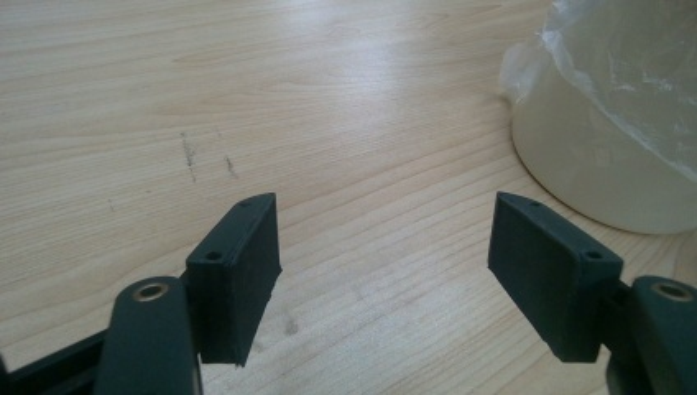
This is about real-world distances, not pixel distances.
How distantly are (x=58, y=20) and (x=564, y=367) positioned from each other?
0.41 m

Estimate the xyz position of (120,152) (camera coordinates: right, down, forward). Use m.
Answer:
(-0.134, -0.027, 0.208)

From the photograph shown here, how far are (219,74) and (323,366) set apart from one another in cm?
21.3

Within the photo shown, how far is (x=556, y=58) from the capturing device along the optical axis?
17.0 centimetres

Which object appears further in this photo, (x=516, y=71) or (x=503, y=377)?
(x=516, y=71)

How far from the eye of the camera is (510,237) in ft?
0.30

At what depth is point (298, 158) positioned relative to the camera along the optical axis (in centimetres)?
21.8

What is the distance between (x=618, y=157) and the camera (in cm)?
16.6

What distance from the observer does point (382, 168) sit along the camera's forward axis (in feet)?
0.72

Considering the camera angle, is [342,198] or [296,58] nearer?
[342,198]

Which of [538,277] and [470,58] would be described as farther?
[470,58]

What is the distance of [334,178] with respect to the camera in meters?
0.21

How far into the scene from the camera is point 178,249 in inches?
6.90

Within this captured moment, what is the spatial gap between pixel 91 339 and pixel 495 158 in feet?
0.75

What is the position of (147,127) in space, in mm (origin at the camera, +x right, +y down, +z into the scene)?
(-126, -44, 222)

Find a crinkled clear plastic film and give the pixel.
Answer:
(633, 74)

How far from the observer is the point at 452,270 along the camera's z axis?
18.2cm

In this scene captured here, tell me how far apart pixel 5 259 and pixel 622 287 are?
234mm
